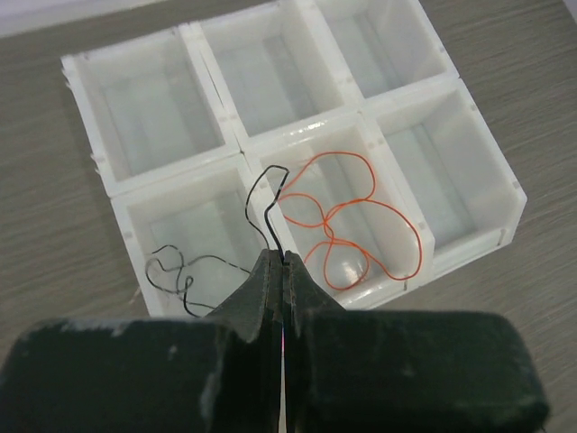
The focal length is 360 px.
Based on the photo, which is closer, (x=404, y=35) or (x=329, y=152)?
(x=329, y=152)

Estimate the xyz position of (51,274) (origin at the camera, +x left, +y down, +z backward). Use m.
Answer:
(0.238, 0.056, -0.351)

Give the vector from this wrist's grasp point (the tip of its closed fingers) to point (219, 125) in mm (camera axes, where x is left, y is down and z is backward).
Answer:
(60, -103, -173)

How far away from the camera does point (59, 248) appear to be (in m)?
0.36

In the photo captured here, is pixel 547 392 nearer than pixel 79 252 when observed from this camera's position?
No

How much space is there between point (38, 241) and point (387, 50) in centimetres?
45.0

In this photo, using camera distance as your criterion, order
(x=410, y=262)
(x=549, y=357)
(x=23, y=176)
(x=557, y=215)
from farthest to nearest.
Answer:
(x=557, y=215)
(x=549, y=357)
(x=23, y=176)
(x=410, y=262)

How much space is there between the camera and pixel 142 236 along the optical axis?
1.044 feet

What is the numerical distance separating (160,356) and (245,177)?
0.947 ft

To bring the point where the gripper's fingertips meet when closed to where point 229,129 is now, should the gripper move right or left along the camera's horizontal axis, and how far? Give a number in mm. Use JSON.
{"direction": "left", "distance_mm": 51}

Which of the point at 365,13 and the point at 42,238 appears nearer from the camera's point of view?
the point at 42,238

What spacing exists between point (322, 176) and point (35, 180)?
0.31 m

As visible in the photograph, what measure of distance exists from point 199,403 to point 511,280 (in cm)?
46.6

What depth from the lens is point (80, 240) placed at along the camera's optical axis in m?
0.36

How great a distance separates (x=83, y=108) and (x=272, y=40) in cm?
23.3

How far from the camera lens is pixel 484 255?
411mm

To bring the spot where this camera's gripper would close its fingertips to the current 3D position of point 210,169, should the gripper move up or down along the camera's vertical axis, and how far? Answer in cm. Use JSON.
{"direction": "up", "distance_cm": 6.2}

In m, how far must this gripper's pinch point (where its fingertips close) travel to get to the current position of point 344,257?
0.25

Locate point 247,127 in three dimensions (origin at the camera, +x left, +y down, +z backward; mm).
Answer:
(48, -104, -406)

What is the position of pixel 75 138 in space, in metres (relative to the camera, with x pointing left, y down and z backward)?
(0.235, -0.088, -0.384)

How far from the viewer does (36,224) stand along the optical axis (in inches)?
14.16

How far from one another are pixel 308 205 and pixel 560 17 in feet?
1.55

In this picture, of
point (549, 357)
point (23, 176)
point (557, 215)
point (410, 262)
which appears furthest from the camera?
point (557, 215)

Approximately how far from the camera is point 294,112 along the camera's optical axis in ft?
1.37

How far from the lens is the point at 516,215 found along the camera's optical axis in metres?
0.35

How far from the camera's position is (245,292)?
0.328 ft

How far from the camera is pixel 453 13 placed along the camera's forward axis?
0.49 meters
